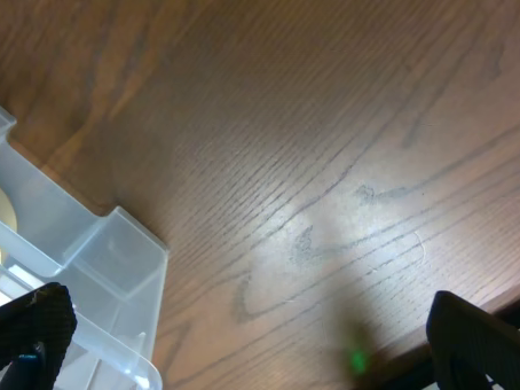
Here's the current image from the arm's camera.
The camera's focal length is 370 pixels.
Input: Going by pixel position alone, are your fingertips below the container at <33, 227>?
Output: Yes.
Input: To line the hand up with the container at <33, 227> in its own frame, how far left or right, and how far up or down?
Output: 19.0 cm to the left; 10.2 cm down.
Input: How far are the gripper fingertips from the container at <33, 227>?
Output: Approx. 30.1 cm.
